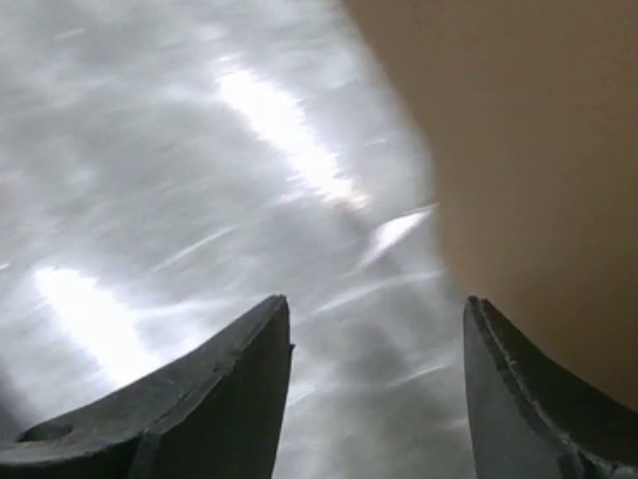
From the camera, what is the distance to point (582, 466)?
0.192 feet

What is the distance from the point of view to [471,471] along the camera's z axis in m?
0.189

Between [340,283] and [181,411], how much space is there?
12.1cm

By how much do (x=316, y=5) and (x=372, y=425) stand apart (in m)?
0.139

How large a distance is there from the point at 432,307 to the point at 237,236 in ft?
0.209

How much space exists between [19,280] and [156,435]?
0.507 ft

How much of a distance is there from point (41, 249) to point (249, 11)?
4.02 inches

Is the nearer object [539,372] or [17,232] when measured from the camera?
[539,372]

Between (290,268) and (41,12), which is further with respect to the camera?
(41,12)

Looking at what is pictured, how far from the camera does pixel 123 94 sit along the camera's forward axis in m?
0.226

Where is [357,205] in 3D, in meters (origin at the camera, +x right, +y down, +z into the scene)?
(0.012, -0.011, 0.211)

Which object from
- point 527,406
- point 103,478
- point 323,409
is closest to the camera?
point 103,478

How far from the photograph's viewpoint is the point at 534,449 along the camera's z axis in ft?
0.232

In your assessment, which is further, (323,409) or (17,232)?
(17,232)

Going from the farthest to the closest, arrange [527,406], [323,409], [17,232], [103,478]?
1. [17,232]
2. [323,409]
3. [527,406]
4. [103,478]

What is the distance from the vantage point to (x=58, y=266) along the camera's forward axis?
0.214 metres

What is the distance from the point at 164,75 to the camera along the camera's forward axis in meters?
0.227

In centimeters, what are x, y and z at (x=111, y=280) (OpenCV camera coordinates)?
(-6.2, 1.2, 21.1)

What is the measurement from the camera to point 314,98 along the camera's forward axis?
22.1 cm

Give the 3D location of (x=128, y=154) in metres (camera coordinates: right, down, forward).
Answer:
(-0.060, -0.027, 0.221)

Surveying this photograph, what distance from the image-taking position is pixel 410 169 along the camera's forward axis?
0.212 m

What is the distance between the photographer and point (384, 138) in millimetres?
215

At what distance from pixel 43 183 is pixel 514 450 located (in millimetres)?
182
